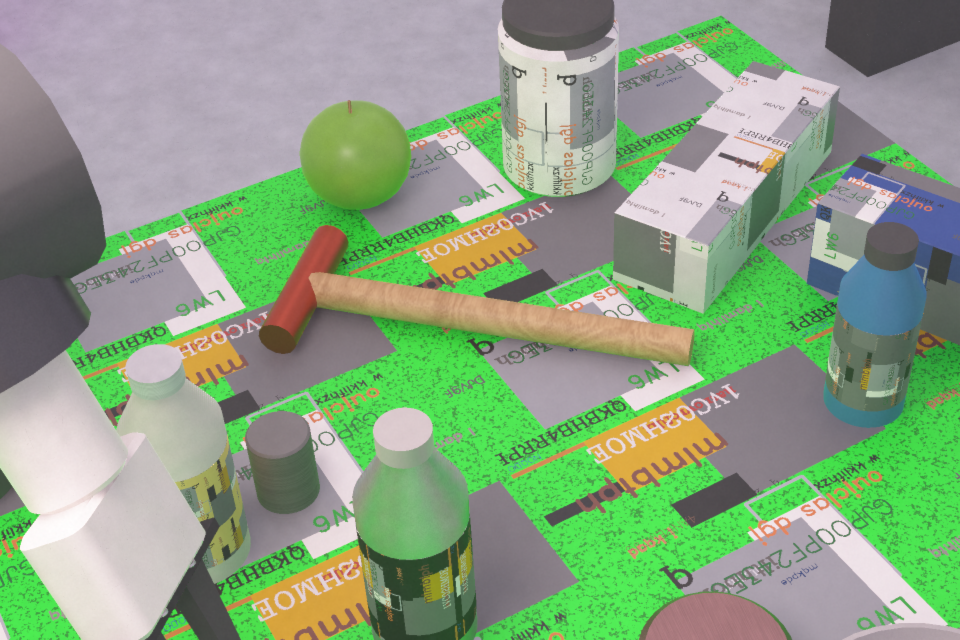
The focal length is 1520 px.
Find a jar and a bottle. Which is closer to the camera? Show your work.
Jar: pixel (558, 94), depth ≈ 108.8 cm
Bottle: pixel (415, 535), depth ≈ 77.2 cm
Compare the depths: 77.2 < 108.8
Closer to the camera: bottle
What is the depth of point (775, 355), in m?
1.021
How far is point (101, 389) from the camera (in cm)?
102.5
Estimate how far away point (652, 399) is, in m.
0.996
